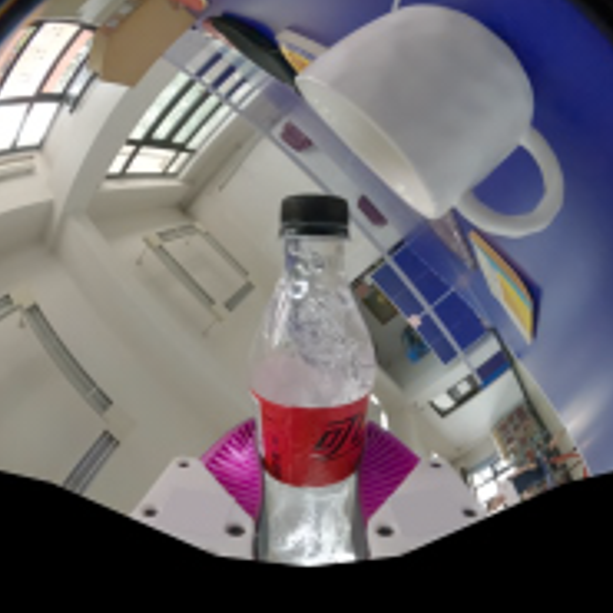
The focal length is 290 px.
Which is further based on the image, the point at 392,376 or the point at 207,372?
the point at 392,376

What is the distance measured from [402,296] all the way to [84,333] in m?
5.84

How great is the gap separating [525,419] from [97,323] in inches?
416.72

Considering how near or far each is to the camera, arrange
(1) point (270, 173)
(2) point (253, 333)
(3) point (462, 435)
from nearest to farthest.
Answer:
(2) point (253, 333)
(1) point (270, 173)
(3) point (462, 435)

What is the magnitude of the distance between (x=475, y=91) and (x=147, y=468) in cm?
317.1

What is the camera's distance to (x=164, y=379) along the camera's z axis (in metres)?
3.04

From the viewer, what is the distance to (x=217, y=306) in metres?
4.10

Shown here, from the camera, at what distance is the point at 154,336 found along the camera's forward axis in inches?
111.23

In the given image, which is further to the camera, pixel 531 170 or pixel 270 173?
pixel 270 173

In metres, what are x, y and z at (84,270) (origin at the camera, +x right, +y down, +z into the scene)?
(-2.631, -0.424, 2.650)

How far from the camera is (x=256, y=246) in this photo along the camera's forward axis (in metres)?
6.46

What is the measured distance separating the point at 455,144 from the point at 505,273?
320 millimetres

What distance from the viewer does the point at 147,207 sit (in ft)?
15.79

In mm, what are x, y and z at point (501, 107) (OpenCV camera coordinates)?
(88, -89, 82)

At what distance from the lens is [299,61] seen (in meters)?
0.27

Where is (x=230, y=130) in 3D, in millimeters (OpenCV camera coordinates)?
(-1575, -3606, 5020)

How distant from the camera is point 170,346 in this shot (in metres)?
2.84

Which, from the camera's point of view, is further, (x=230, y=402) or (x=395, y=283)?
(x=395, y=283)

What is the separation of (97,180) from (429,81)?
12.667 feet

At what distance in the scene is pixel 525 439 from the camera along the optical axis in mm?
6023

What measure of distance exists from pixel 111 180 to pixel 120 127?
1583 millimetres

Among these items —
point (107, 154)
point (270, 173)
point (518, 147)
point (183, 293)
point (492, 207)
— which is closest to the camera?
point (518, 147)

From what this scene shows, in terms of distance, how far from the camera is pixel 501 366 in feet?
2.89
